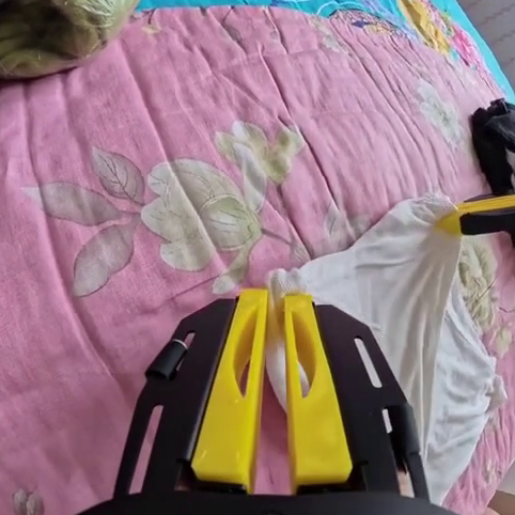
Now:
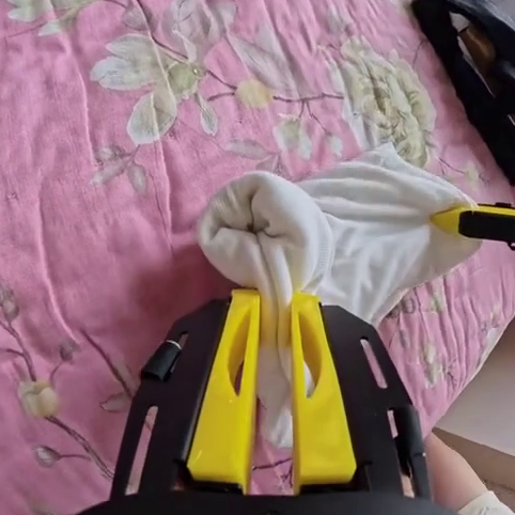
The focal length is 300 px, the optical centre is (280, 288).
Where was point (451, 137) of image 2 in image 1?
[505, 279]
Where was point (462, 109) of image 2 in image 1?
[509, 241]
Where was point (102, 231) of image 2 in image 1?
hidden
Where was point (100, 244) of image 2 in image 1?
hidden
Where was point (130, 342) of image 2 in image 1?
out of view
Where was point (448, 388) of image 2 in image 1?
[497, 481]
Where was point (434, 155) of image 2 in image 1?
[496, 308]
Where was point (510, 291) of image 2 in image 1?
out of view
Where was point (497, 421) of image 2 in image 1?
out of view
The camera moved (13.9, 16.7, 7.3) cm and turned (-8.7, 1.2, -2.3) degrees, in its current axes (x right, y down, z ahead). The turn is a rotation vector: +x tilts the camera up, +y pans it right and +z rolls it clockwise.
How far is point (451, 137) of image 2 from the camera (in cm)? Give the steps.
Match in image 1: (505, 279)
Lens distortion: too large to triangulate
Estimated depth ≈ 39.5 cm
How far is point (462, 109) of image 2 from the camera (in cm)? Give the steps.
Match in image 1: (509, 241)
Lens distortion: too large to triangulate
Estimated depth ≈ 42.6 cm
